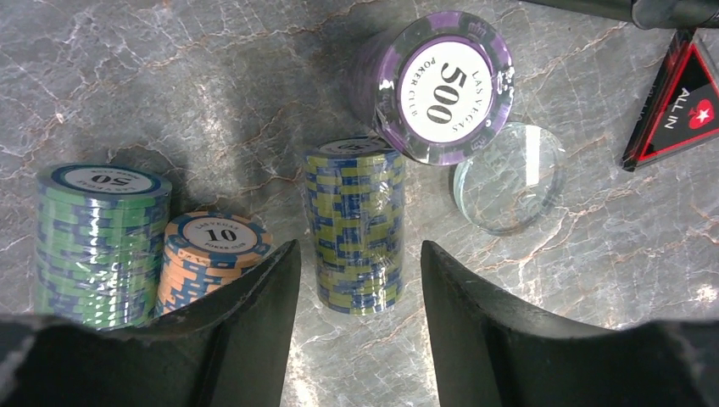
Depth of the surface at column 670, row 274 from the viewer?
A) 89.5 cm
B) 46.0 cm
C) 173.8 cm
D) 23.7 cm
D
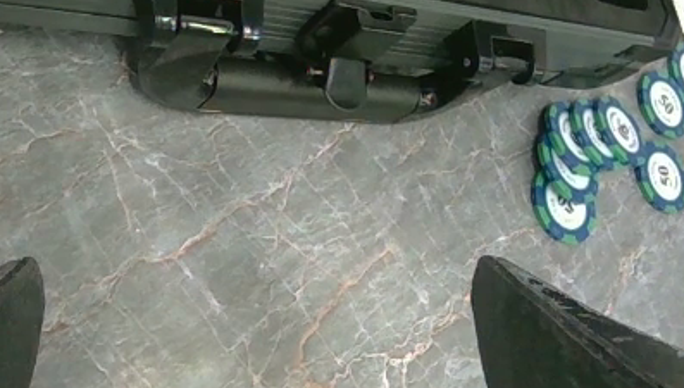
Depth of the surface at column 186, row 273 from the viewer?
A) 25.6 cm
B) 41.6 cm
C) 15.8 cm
A
